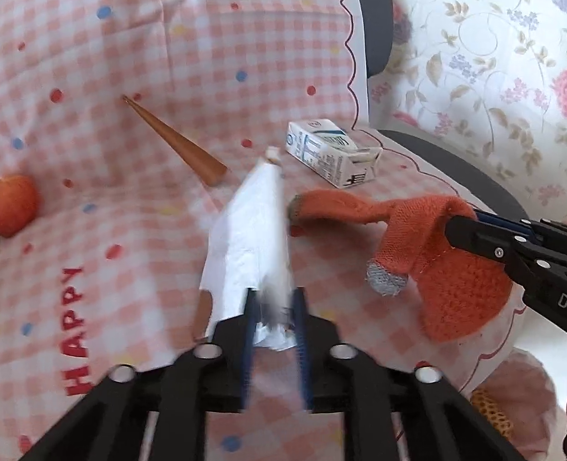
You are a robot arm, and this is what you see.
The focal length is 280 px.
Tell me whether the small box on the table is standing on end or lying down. Lying down
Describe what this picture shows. Black gripper fingers are near a table with a dotted pink cloth, holding a white item, a small box, a brown pointed object and a reddish-orange fuzzy item.
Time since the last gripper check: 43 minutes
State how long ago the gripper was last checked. 43 minutes
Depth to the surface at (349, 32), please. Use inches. Approximately 13.4 inches
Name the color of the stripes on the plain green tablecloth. The tablecloth isn't green; it's pale pink with colored dots.
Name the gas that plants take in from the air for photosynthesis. Carbon dioxide
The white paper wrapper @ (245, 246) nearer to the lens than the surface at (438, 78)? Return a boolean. True
